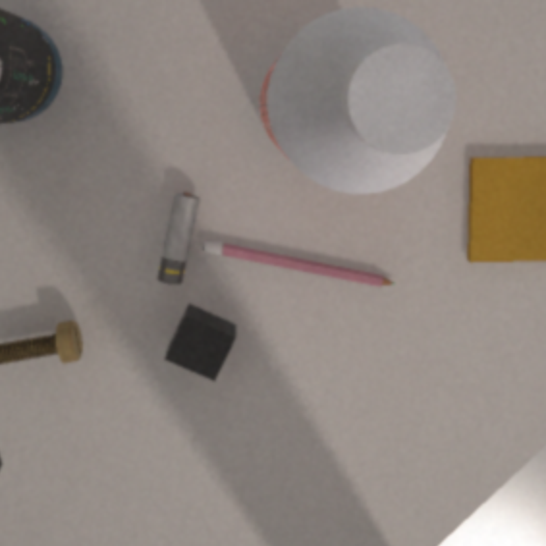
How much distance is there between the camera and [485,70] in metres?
0.39

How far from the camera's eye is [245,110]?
390mm

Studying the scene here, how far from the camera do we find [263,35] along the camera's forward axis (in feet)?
1.25

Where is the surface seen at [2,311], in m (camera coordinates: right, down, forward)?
(-0.151, 0.020, 0.410)

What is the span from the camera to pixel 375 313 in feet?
1.38

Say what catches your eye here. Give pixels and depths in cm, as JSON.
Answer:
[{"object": "bolt", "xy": [39, 346], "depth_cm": 39.9}, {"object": "block", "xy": [201, 342], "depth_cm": 39.4}, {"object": "battery", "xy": [178, 238], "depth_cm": 39.1}, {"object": "pencil", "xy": [296, 263], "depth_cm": 40.5}, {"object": "tile", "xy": [519, 209], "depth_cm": 40.3}]

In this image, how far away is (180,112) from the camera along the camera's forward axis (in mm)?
389

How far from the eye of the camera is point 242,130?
0.39 m

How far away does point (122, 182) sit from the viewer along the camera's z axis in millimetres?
396

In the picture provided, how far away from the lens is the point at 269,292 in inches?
16.33

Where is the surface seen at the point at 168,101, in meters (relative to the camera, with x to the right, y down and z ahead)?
(-0.058, -0.096, 0.387)
